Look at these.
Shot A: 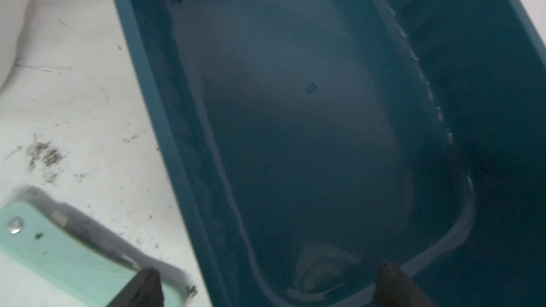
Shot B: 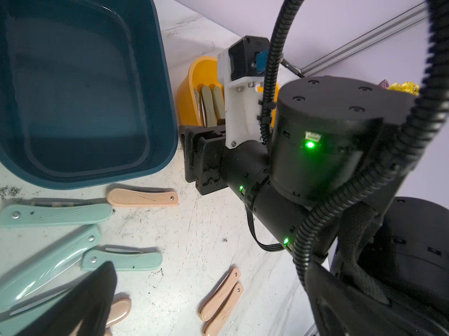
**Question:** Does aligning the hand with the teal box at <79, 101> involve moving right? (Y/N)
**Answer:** N

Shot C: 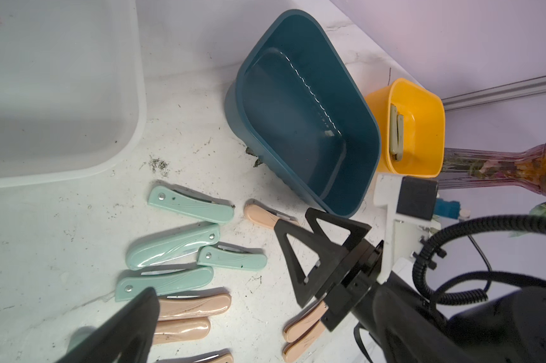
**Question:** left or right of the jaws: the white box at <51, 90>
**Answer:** left

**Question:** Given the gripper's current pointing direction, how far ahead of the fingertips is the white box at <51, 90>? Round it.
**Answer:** 13 centimetres

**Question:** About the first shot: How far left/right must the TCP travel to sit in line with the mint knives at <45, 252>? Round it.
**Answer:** 10 centimetres left

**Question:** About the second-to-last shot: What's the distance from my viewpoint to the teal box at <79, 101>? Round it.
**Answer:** 24 centimetres

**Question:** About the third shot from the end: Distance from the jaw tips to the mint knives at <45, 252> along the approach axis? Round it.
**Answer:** 4 centimetres

